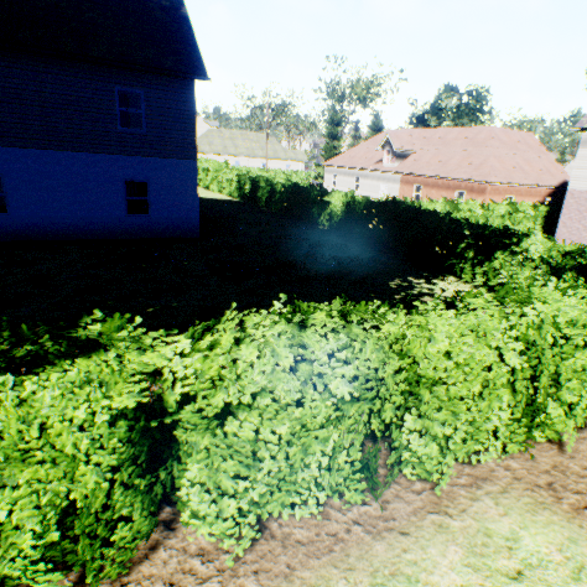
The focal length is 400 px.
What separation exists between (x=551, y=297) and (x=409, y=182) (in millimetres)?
32033

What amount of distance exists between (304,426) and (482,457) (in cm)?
253

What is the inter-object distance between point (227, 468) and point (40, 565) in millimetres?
1587

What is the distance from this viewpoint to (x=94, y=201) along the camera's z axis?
688 inches

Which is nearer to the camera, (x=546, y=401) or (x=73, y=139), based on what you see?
(x=546, y=401)

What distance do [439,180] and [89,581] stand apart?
3397 cm

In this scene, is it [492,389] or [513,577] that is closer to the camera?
[513,577]

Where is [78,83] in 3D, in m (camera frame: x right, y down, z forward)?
(-8.07, -7.99, 16.01)

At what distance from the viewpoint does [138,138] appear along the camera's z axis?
1735cm

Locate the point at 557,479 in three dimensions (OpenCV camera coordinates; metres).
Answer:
(3.75, 2.64, 5.25)

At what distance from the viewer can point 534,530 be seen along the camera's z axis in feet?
14.7

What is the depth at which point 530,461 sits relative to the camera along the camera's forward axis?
559 cm

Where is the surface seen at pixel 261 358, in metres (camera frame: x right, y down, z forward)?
(-0.30, 0.67, 4.10)

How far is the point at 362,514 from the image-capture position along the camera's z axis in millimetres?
4708

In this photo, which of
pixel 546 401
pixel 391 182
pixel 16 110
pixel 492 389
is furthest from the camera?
pixel 391 182

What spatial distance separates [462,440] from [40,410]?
499 centimetres

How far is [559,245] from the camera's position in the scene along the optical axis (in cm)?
1067

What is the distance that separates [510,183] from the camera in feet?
93.0

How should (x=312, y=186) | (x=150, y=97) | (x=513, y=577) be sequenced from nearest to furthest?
(x=513, y=577)
(x=150, y=97)
(x=312, y=186)

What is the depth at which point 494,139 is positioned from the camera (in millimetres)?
31463

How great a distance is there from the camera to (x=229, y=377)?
355 cm

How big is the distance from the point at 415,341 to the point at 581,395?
13.5 ft
